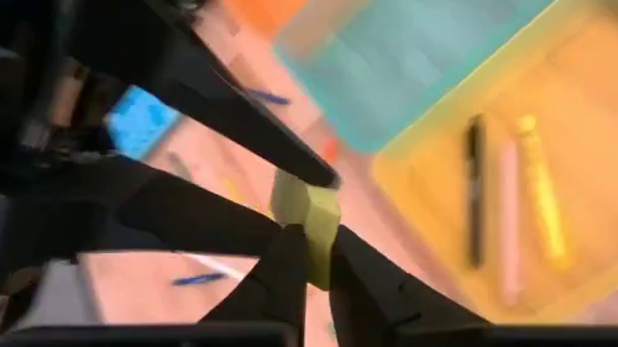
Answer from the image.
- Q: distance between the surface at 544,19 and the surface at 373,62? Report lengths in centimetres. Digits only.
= 17.4
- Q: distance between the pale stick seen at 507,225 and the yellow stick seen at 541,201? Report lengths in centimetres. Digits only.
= 3.4
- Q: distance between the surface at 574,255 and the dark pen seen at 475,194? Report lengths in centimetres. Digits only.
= 8.9
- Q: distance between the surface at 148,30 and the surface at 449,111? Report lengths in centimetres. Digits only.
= 33.8
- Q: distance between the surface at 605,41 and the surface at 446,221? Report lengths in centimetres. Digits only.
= 20.7
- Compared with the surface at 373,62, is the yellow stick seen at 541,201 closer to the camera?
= yep
